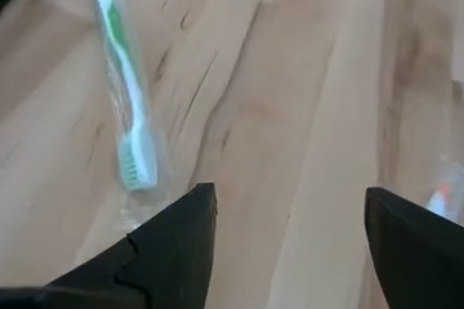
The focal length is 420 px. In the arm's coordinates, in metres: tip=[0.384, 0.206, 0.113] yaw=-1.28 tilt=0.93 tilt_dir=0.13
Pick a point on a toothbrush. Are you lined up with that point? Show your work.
Toothbrush: pixel (137, 146)
Spot straight below the gripper: (232, 285)
Error right in the image ≈ -0.051 m
Error up in the image ≈ 0.058 m
Image right, in the arm's axes = (cos(yaw), sin(yaw)) = (cos(-1.28), sin(-1.28)) = (0.287, -0.958)
Image up, in the arm's axes = (-sin(yaw), cos(yaw)) = (0.958, 0.287)
Move = error right × image right + error up × image up = -0.051 × (0.287, -0.958) + 0.058 × (0.958, 0.287) = (0.041, 0.066) m
New position = tip + move = (0.384, 0.206) + (0.041, 0.066) = (0.425, 0.272) m
Distance to move = √(0.041² + 0.066²) = 0.078 m
Lined up (within 0.02 m)? 0.078 ≥ 0.02, so no
